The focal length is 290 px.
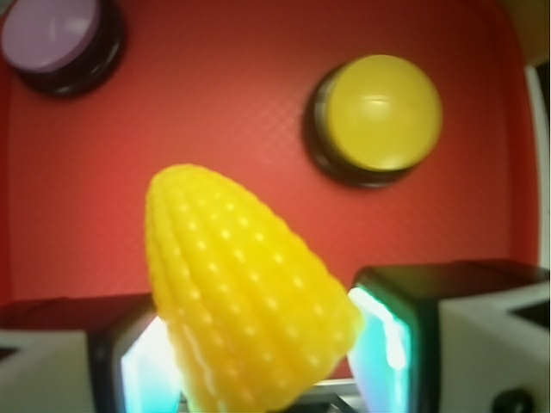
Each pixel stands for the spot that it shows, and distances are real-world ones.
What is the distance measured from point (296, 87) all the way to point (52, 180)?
0.182 m

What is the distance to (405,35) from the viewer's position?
0.201 meters

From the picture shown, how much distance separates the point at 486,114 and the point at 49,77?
313 millimetres

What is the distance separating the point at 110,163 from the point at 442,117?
0.241 metres

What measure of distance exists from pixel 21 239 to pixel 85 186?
61mm

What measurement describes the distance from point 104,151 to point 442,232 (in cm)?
24.6

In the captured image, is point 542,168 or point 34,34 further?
point 542,168

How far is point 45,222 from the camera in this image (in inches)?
7.39

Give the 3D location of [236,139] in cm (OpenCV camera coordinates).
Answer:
(-1.7, -4.9, 19.5)

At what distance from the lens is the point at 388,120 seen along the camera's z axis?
6.52 inches

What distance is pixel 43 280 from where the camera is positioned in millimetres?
187

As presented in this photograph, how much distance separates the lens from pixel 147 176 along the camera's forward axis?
191mm

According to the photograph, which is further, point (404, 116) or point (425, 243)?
point (425, 243)

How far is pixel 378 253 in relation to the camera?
7.84 inches

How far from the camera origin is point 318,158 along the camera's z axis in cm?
19.0

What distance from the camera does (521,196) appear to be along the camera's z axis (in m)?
0.201

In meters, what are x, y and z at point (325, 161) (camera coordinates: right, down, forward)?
(0.042, -0.032, 0.186)

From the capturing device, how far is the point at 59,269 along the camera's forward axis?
0.188 metres

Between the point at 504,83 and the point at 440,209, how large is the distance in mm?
119

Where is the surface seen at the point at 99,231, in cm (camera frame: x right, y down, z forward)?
(-11.1, 1.4, 19.0)
